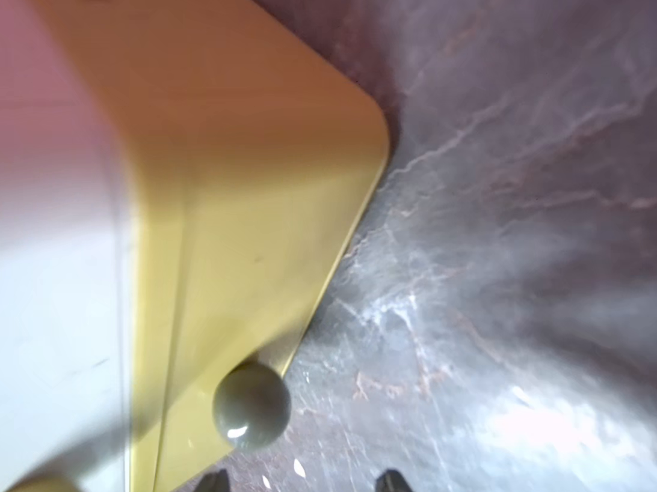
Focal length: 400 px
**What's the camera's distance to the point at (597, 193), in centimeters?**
8.8 centimeters

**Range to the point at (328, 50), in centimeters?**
12.8 centimeters

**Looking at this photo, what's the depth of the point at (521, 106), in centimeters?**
9.4 centimeters

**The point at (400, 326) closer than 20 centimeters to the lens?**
Yep

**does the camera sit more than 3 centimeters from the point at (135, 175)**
Yep

